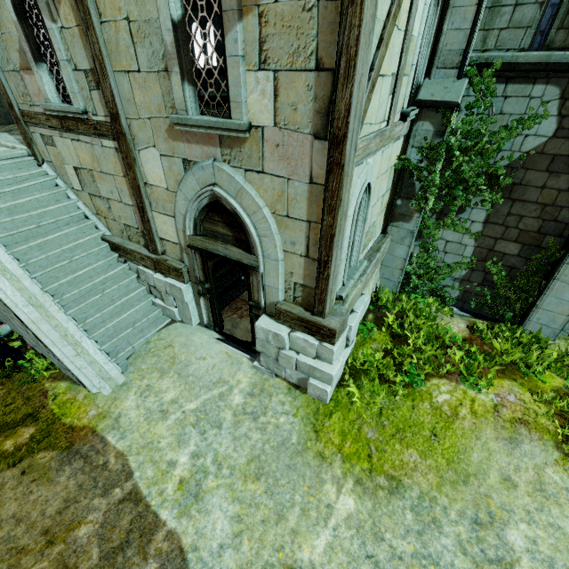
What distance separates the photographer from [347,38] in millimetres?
2855

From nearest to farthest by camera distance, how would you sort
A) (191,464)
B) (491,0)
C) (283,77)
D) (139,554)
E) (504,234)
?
(283,77) → (139,554) → (191,464) → (491,0) → (504,234)

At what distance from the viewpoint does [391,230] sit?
7621 mm

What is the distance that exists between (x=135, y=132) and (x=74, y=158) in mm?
2643

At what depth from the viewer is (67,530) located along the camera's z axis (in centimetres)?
418

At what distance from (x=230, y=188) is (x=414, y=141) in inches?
180

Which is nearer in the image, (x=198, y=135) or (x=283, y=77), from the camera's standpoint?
(x=283, y=77)

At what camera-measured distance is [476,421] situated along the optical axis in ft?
17.4

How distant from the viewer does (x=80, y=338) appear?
6113 millimetres

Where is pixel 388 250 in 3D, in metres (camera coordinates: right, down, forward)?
(2.90, -0.95, 7.89)

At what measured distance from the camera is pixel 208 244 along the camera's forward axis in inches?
218

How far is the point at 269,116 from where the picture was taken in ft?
12.4

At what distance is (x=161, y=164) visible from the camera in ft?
17.3

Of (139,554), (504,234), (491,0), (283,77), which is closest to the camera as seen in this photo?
(283,77)

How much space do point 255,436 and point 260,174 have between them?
459 cm

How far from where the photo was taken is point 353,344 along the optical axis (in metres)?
6.34

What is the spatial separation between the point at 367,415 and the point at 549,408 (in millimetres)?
3458

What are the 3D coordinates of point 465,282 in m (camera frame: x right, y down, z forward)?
(4.90, -0.06, 7.70)

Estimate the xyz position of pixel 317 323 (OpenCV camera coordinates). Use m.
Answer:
(0.58, 0.68, 4.97)

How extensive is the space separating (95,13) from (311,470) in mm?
7996

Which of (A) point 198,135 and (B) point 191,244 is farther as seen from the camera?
(B) point 191,244

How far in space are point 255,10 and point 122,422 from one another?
267 inches

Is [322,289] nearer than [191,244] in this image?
Yes
